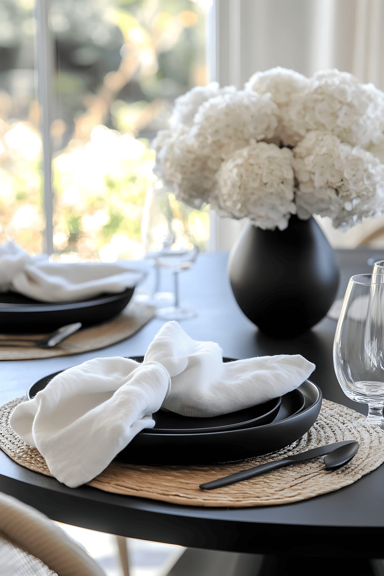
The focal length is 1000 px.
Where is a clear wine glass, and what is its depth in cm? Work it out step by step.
Position in the image: (169, 244)
Opposite edges: (160, 186), (179, 320)
Size in pixels = √((179 − 160)² + (320 − 186)²) = 135 px
Real size ≈ 20.5 cm
Distance = focal length × real size ÷ size in pixels = 1000 × 20.5 ÷ 135 = 151.9 cm
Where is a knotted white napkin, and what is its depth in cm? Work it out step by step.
Position in the image: (138, 393)
Opposite edges: (18, 434), (302, 356)
Size in pixels = √((302 − 18)² + (434 − 356)²) = 295 px
Real size ≈ 27.5 cm
Distance = focal length × real size ÷ size in pixels = 1000 × 27.5 ÷ 295 = 93.2 cm
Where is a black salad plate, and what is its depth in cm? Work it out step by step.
Position in the image: (220, 441)
Opposite edges: (29, 397), (315, 420)
Size in pixels = √((315 − 29)² + (420 − 397)²) = 287 px
Real size ≈ 25.6 cm
Distance = focal length × real size ÷ size in pixels = 1000 × 25.6 ÷ 287 = 89.2 cm
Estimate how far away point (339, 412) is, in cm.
103.2
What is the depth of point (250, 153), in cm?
126.5
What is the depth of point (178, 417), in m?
0.971
